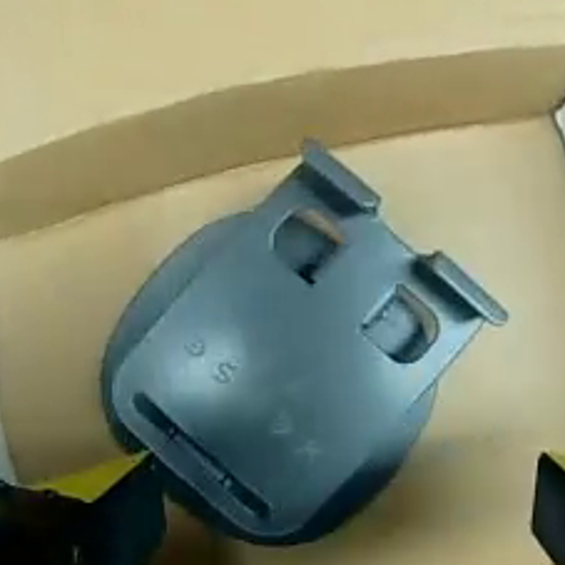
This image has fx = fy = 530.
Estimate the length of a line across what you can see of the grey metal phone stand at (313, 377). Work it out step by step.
Actual size ≈ 8.5 cm
Endpoints: (176, 255), (402, 457)
Apparent size = √((402 - 176)² + (457 - 255)²) = 303 px
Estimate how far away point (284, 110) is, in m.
0.123
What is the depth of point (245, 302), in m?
0.125
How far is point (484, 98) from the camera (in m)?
0.135
